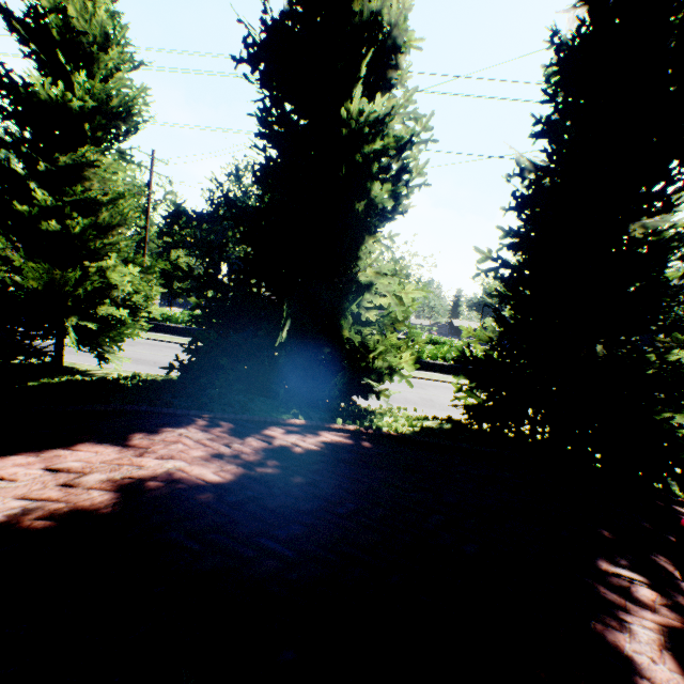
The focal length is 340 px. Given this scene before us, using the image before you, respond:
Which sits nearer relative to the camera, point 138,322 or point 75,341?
point 75,341

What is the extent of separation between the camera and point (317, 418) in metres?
5.58

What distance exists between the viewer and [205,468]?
10.5ft

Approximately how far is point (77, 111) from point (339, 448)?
8348 millimetres

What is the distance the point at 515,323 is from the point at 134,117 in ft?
31.0

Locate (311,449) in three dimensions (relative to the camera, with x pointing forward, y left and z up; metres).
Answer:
(4.30, 0.38, -1.35)

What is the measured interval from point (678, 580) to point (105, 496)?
5.04m

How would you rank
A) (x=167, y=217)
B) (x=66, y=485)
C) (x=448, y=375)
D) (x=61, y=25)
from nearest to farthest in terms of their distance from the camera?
(x=66, y=485) < (x=61, y=25) < (x=448, y=375) < (x=167, y=217)

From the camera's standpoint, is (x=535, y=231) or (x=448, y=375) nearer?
(x=535, y=231)

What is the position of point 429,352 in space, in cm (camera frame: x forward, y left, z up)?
(2495, -636, -74)

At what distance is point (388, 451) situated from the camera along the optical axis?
4809 millimetres

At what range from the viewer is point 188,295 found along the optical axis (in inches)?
249

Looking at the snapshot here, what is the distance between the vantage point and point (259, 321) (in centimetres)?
664

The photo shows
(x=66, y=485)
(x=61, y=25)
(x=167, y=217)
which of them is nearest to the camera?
(x=66, y=485)

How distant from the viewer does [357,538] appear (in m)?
2.69

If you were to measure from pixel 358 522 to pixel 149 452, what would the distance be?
2.11m

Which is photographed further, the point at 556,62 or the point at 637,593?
the point at 556,62

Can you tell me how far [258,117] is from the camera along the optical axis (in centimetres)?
744

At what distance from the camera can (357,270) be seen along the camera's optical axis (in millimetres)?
6293

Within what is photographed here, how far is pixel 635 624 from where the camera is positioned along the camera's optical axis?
2.45 metres

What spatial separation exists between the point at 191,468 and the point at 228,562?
1254 millimetres

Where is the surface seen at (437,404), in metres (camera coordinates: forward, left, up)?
(14.63, -4.09, -2.68)

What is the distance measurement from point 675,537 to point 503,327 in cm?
465
